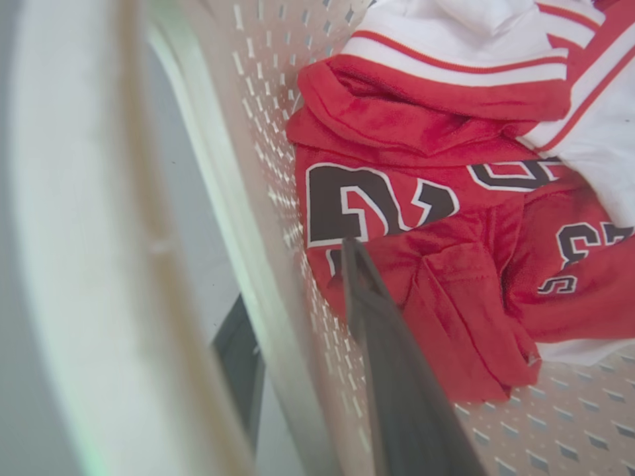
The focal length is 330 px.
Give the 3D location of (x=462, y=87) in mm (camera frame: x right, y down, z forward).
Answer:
(78, -81, 170)

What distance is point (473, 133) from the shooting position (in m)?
0.182

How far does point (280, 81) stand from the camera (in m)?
0.183

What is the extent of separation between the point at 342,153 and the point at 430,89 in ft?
0.198

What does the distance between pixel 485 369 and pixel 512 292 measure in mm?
46

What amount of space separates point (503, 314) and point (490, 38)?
152 millimetres

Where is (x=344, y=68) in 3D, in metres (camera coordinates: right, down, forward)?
(0.016, -0.097, 0.181)

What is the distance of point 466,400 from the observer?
0.176 metres

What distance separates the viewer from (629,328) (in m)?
0.167

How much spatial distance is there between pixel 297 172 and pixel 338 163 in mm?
27

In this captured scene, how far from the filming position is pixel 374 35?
0.175m

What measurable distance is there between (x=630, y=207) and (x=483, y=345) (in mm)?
106

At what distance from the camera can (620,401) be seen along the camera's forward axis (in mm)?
156

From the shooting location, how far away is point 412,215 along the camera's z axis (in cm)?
19.0

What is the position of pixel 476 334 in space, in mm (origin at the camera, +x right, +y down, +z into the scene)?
(89, 54, 182)

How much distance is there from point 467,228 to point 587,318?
7.8cm

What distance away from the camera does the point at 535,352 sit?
0.174m

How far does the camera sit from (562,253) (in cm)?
16.5
